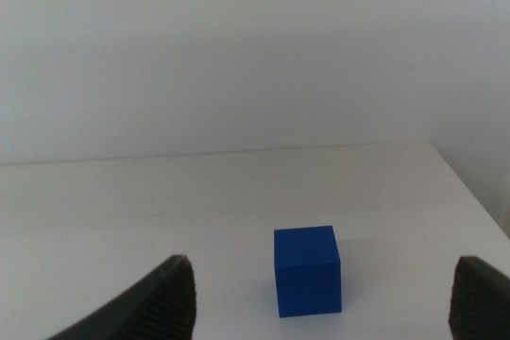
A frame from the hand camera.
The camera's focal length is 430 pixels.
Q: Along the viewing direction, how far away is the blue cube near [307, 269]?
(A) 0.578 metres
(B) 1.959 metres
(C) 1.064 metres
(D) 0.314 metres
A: (D) 0.314 metres
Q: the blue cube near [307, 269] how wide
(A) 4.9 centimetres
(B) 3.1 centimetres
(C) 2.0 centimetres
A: (A) 4.9 centimetres
